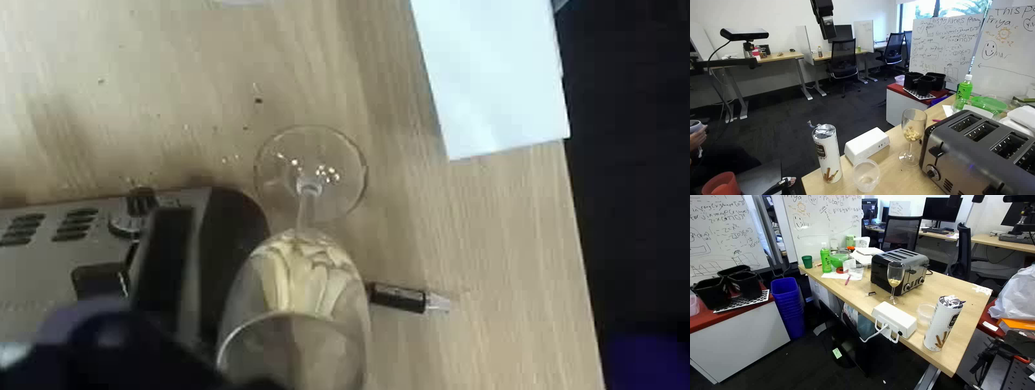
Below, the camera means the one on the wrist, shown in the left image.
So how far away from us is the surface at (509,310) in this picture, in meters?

0.753m

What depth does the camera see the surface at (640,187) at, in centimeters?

170.7cm

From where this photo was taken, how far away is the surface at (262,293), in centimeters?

53.6cm

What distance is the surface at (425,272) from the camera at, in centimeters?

73.6cm

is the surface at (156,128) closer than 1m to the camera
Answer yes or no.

Yes

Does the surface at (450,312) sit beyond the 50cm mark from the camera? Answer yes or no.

Yes

